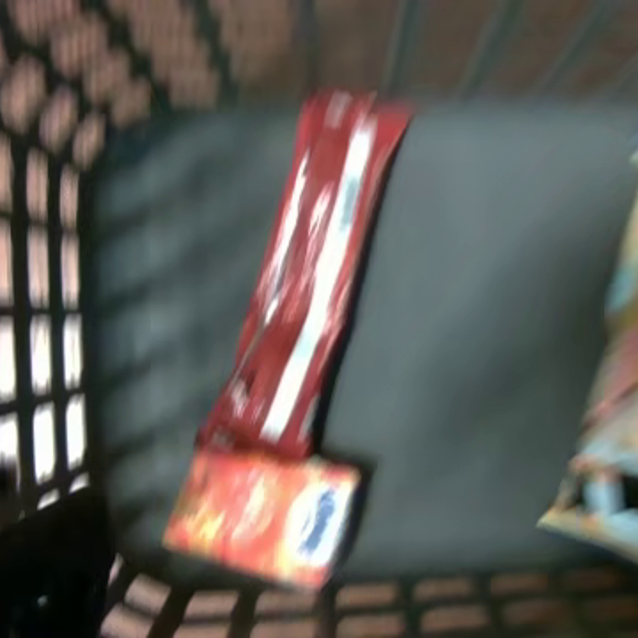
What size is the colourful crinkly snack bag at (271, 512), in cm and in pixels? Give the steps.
Physical size: about 7.3 cm
Opposite edges: (184, 486), (342, 533)
Size in the image = sqrt((342 - 184)^2 + (533 - 486)^2) = 165 px
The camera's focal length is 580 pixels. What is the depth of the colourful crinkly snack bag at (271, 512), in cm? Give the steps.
Depth = focal length * physical size / size in the image = 580 * 7.3 / 165 = 25.7 cm
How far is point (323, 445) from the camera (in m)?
0.28
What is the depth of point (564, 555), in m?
0.28
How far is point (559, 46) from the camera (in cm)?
23.0
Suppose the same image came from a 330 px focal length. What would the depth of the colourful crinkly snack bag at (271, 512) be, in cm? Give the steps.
Depth = focal length * physical size / size in the image = 330 * 7.3 / 165 = 14.6 cm
